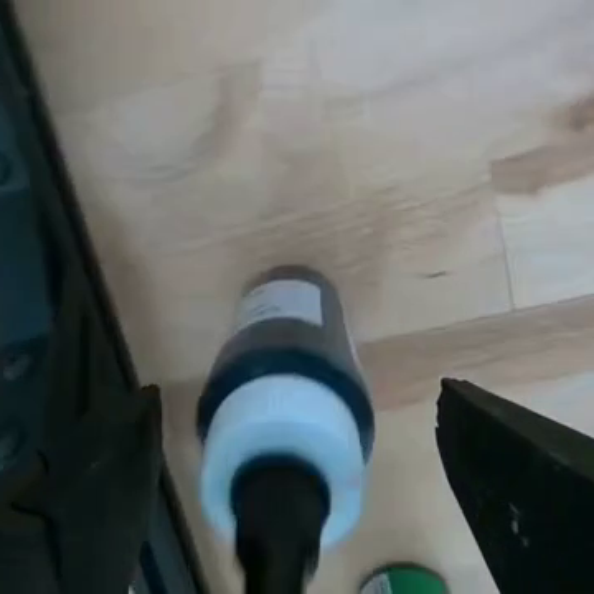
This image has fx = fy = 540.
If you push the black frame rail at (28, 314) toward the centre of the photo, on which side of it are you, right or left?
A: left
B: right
A
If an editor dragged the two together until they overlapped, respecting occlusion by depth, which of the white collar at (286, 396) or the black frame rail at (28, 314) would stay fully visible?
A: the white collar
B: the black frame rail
A
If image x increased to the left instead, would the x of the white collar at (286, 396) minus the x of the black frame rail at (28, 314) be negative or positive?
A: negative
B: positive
A
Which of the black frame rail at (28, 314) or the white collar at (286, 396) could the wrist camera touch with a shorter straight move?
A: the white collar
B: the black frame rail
A
